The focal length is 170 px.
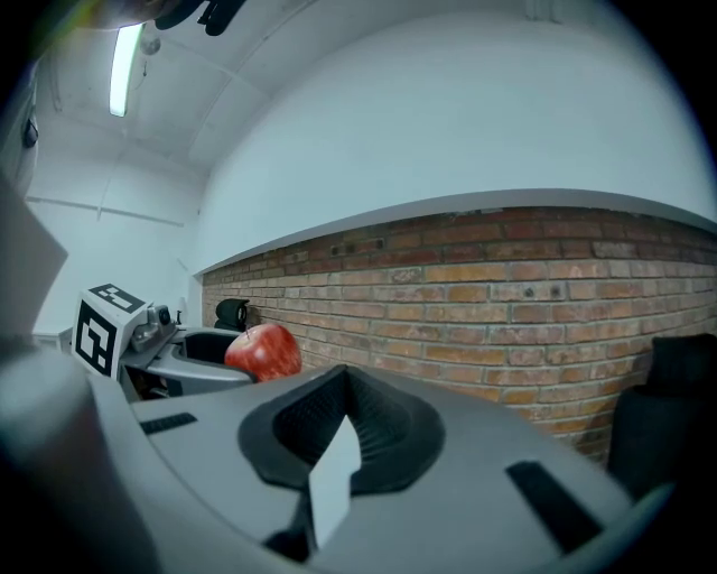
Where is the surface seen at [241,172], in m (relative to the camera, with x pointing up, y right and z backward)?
(0.782, -0.808, -0.902)

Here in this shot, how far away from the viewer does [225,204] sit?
0.980 metres

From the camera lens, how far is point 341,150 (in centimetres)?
48.0

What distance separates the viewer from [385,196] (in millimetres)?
403

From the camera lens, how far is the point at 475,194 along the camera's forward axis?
311mm

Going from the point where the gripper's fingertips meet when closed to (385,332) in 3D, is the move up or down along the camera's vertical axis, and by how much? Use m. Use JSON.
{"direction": "down", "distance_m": 0.098}

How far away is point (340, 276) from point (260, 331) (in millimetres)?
480

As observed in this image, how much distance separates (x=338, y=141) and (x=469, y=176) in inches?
17.72

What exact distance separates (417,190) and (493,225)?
0.245 meters

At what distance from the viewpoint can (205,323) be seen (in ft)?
4.983

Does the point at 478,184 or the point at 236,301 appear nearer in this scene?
the point at 478,184

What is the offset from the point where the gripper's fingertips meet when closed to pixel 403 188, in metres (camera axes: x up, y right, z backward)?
(0.293, 0.119, -0.274)

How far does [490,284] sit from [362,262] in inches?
15.74

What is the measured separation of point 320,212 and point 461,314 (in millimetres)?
515

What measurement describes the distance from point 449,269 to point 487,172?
26.7 cm

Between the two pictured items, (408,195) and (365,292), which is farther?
(365,292)

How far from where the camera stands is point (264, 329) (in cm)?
16.3

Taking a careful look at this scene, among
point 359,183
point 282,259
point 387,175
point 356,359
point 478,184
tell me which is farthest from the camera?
point 282,259

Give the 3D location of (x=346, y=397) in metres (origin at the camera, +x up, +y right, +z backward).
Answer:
(-0.074, -0.008, -0.100)

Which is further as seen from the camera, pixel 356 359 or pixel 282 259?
pixel 282 259

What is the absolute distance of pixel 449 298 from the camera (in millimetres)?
442

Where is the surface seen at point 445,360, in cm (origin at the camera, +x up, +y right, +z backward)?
(-21.5, 24.8, -43.2)

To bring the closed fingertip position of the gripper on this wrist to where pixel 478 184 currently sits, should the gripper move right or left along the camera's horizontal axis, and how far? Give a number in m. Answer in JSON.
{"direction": "right", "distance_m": 0.273}

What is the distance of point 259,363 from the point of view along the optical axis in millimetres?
132

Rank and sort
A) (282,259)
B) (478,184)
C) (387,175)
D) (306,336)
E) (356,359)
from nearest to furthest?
1. (478,184)
2. (387,175)
3. (356,359)
4. (306,336)
5. (282,259)

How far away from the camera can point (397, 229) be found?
0.528 metres

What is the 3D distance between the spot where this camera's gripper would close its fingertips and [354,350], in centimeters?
50.5
